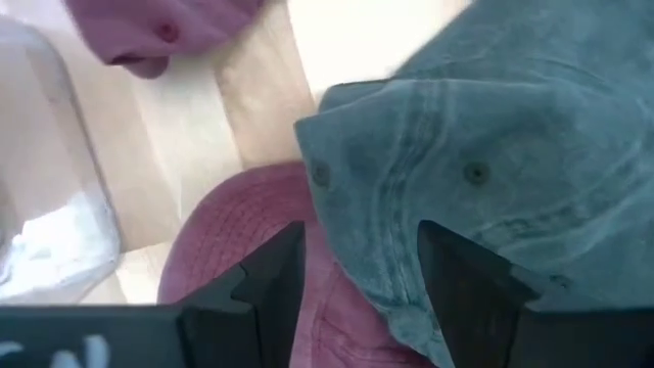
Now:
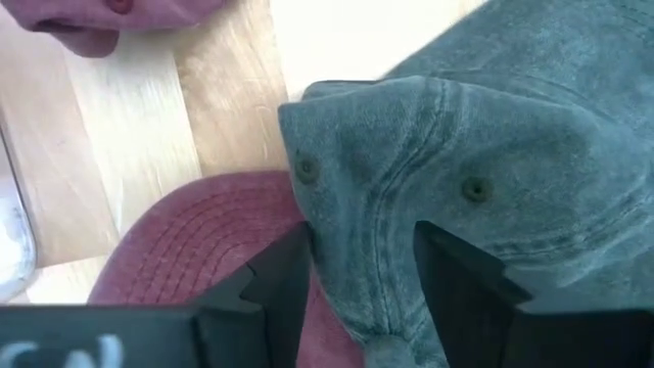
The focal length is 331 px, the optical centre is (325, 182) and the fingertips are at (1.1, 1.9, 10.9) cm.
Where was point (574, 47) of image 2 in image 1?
[574, 24]
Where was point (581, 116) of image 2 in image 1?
[566, 96]
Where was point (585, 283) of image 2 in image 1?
[598, 251]
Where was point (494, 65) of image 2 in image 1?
[495, 52]
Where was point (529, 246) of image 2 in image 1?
[536, 220]
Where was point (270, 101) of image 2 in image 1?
[296, 100]
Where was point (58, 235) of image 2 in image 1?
[135, 226]
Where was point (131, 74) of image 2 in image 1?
[180, 88]
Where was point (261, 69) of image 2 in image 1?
[286, 72]
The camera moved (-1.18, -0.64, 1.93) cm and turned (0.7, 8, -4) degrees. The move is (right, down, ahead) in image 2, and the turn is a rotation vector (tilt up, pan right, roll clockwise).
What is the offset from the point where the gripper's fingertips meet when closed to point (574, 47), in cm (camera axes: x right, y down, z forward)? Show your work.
In image 1: (574, 24)
Lens distortion: small
Without the rotation = (574, 24) rotated by (-0.7, -8, 4) degrees = (516, 57)
Parallax in x = 516 - 574 = -58 px
Pixels from centre = 516 - 325 = 191 px
Depth = (focal length × move right - pixels from centre × move ahead) / parallax = (331 × (-1.18) - 191 × 1.93) / (-58) = (-390.58 - 368.63) / (-58) = -759.21 / (-58) = 13.1 cm
Right of the camera ≈ 10.0 cm
Down from the camera ≈ -5.4 cm
From the fingertips = (right, down, depth) - fingertips = (10.0, -5.4, 13.1) - (1.1, 1.9, 10.9) = (8.9, -7.3, 2.2) cm
If I closed now, would that point be between the fingertips? no
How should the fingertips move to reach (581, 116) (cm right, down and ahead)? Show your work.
In image 1: (566, 96)
Lens distortion: small
Without the rotation = (566, 96) rotated by (-0.7, -8, 4) degrees = (506, 121)
Parallax in x = 506 - 581 = -75 px
Pixels from centre = 506 - 325 = 181 px
Depth = (focal length × move right - pixels from centre × move ahead) / parallax = (331 × (-1.18) - 181 × 1.93) / (-75) = (-390.58 - 349.33) / (-75) = -739.91 / (-75) = 9.9 cm
Right of the camera ≈ 7.8 cm
Down from the camera ≈ -2.0 cm
From the fingertips = (right, down, depth) - fingertips = (7.8, -2.0, 9.9) - (1.1, 1.9, 10.9) = (6.7, -3.9, -1.0) cm
If I closed now, would that point be between the fingertips? no
